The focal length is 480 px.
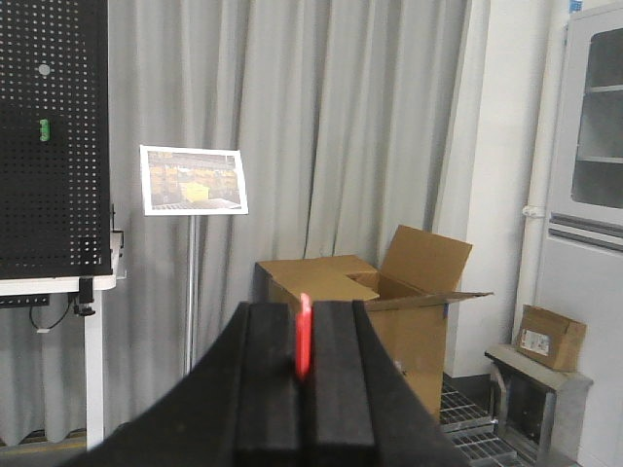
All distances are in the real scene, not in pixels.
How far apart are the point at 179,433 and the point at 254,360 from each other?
0.02m

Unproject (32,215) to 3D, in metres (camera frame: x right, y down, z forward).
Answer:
(-0.579, 0.004, 1.056)

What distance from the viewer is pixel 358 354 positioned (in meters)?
0.09

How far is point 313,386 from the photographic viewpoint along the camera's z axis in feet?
0.26

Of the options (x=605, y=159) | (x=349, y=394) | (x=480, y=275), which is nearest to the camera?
(x=349, y=394)

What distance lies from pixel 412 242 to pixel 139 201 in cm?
106.2

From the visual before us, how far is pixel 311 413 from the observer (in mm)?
73

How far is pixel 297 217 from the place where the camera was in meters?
2.07

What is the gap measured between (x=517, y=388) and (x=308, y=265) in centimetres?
96.8

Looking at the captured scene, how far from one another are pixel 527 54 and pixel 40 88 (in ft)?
6.43

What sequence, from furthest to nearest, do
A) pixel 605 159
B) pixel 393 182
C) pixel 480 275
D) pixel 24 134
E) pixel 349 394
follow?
1. pixel 480 275
2. pixel 393 182
3. pixel 605 159
4. pixel 24 134
5. pixel 349 394

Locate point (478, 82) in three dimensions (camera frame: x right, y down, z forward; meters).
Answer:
(0.778, -0.571, 2.101)

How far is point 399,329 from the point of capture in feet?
5.18

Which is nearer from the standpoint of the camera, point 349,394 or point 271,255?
point 349,394

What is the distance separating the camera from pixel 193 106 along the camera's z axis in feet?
5.80

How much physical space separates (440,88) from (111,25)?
4.371 feet

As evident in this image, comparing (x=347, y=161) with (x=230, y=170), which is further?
(x=347, y=161)

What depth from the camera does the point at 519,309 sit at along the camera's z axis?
2.19 metres

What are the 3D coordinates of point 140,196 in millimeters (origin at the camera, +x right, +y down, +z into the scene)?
(-578, -64, 1761)

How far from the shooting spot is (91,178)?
1.08 meters

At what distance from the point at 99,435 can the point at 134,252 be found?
0.66 m

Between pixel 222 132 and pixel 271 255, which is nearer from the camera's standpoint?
pixel 222 132

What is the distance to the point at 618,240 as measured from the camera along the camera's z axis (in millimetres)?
1751
